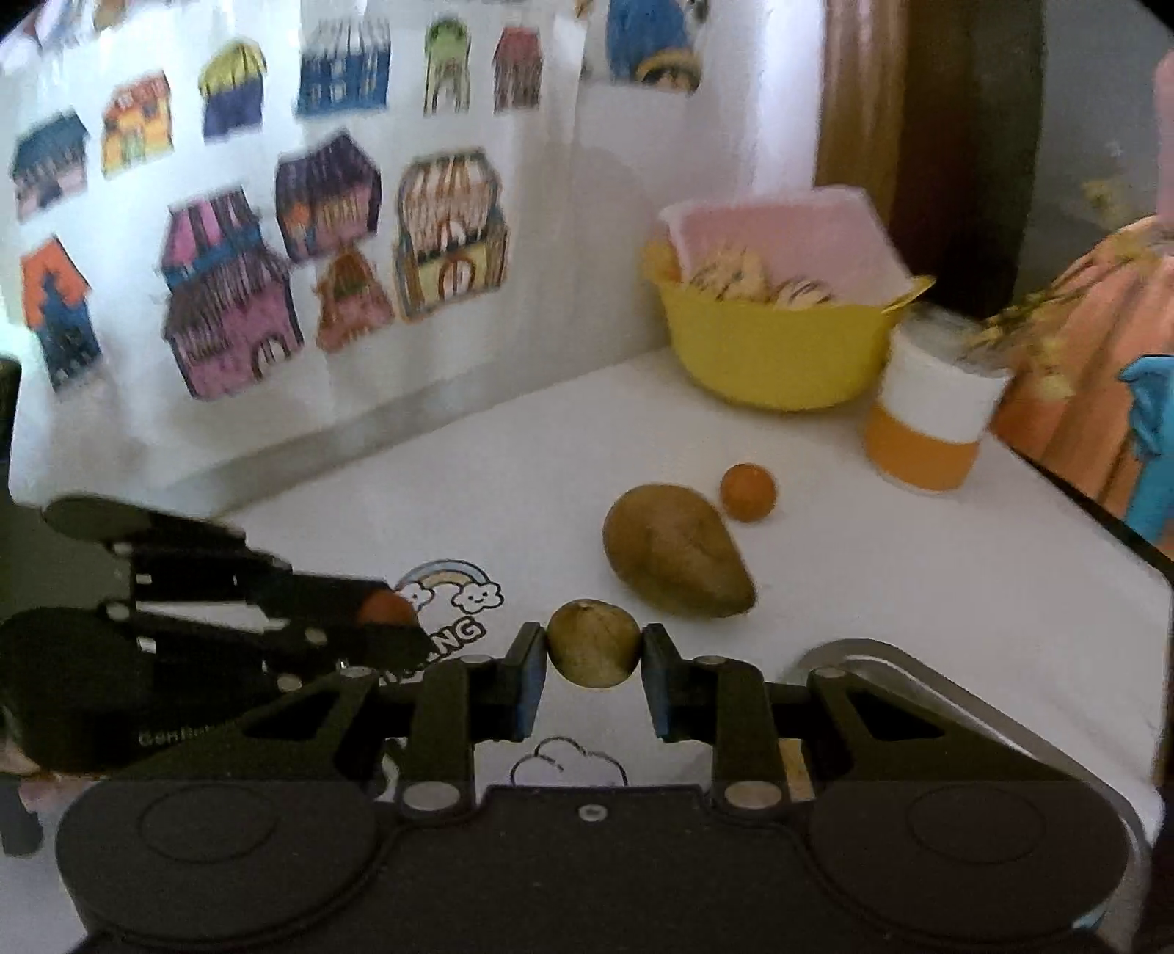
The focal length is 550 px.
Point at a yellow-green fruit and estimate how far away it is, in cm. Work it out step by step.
Position in the image: (593, 641)
Edges: (593, 599), (593, 687)
Apparent size = 687 − 599 = 88 px
Actual size ≈ 2.3 cm
Distance = focal length × actual size / apparent size = 550 × 2.3 / 88 = 14.4 cm
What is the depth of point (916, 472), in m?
0.31
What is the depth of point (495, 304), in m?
0.35
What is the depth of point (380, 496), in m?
0.31
